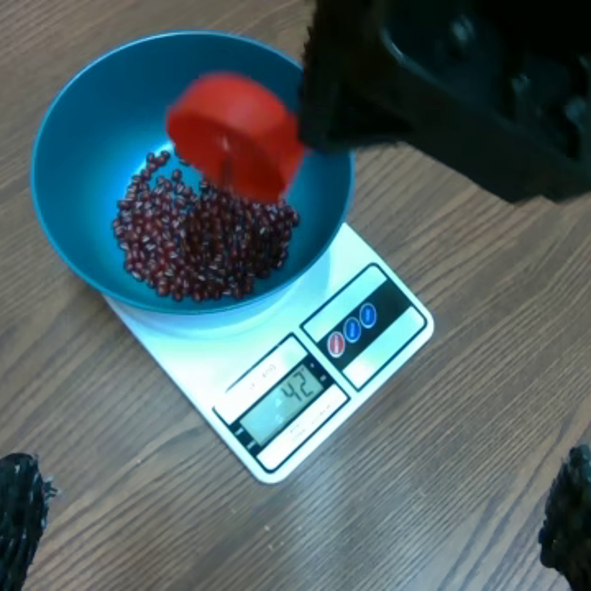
Operator: For the fingertips, which is closer: the round blue bowl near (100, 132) or the white scale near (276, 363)?
Robot: When the round blue bowl and the white scale are compared by distance to the fingertips, the closer is the white scale.
Operator: Relative to the gripper, how far over to the left or right is the orange scoop (cm)?
Robot: The lateral shift required before the jaws line up with the orange scoop is 3 centimetres to the left.
Operator: How much does the wrist need to advance for the fingertips to be even with the orange scoop (cm)?
Robot: The remaining forward travel before the fingers are even with the orange scoop is 16 centimetres.
Operator: For this image, determine the depth of the display. In cm, please.
Robot: Seen from the camera, the display lies at a depth of 33 centimetres.
